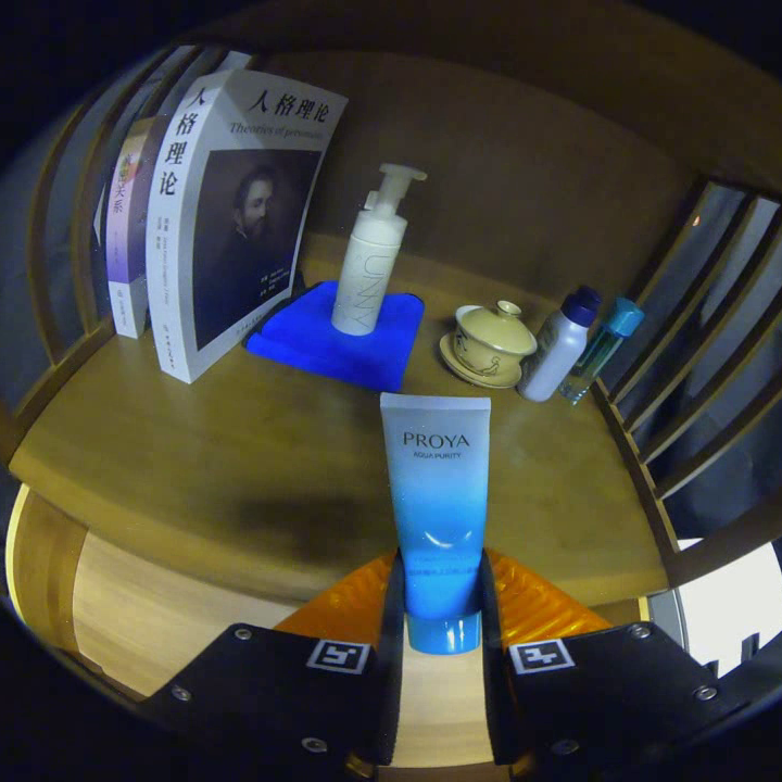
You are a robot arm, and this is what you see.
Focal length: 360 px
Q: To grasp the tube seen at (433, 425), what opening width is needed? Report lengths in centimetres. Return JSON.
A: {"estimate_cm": 3.1}
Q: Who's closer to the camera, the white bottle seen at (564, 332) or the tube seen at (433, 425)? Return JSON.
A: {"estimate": "tube"}
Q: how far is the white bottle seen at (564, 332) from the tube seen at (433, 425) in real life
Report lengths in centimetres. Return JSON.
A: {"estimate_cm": 22.7}
